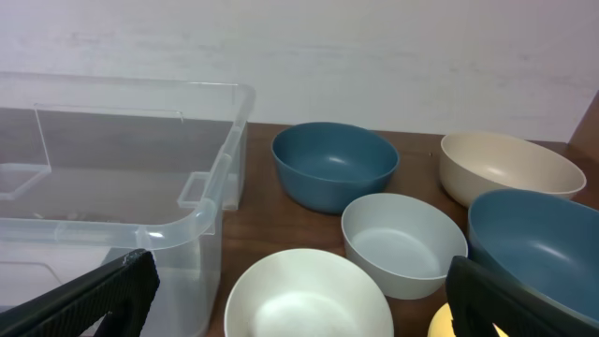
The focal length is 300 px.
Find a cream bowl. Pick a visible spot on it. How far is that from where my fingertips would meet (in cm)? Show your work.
Where the fingertips would meet: pixel (296, 278), depth ≈ 9.5 cm
Cream bowl: pixel (491, 162), depth ≈ 47.3 cm
Ahead = object depth - fingertip depth = 47.3 - 9.5 = 37.8 cm
Right of the fingertips ≈ 30.7 cm
Down from the fingertips ≈ -4.2 cm
Distance = sqrt(ahead^2 + right^2 + down^2) = sqrt(37.8^2 + 30.7^2 + (-4.2)^2) = 48.9 cm
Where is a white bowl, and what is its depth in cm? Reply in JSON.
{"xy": [302, 295], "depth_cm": 26.9}
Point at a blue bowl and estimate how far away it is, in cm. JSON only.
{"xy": [338, 160], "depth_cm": 47.6}
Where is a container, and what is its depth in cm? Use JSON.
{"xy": [124, 148], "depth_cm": 40.6}
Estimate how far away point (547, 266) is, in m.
0.314
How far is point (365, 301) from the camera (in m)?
0.243
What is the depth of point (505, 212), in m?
0.324
